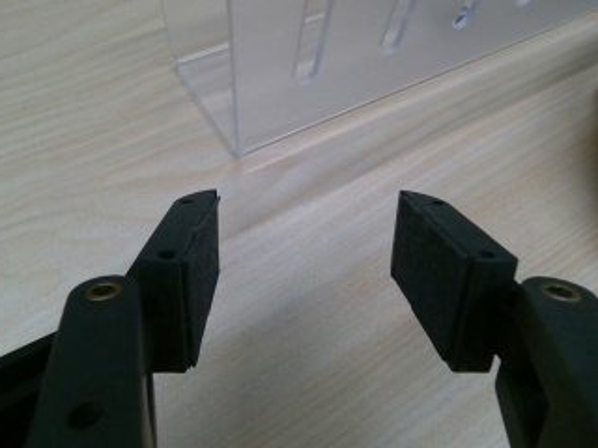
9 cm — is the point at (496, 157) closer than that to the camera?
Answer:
no
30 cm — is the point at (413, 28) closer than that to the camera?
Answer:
yes
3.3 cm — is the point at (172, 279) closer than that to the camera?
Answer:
no
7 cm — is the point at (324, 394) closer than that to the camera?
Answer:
no
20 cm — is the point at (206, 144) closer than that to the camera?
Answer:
yes
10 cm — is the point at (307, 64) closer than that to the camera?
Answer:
no
